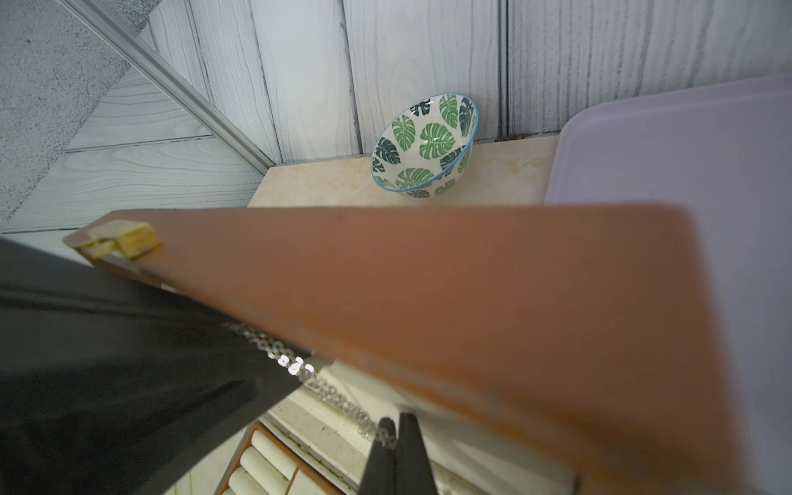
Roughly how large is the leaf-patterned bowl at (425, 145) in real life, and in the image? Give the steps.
True span ≈ 11.6 cm
Edge pixels: (411, 196), (434, 96)
Apparent span = √((434 − 411)² + (196 − 96)²) = 103 px
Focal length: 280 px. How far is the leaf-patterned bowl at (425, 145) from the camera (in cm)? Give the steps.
Depth = focal length × true span ÷ apparent span = 280 × 11.6 ÷ 103 = 31.5 cm
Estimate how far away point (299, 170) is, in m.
0.503
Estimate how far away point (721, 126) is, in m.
0.214
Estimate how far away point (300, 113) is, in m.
0.418
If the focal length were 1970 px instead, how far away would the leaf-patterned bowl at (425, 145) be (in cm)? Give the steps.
Depth = focal length × true span ÷ apparent span = 1970 × 11.6 ÷ 103 = 221.9 cm
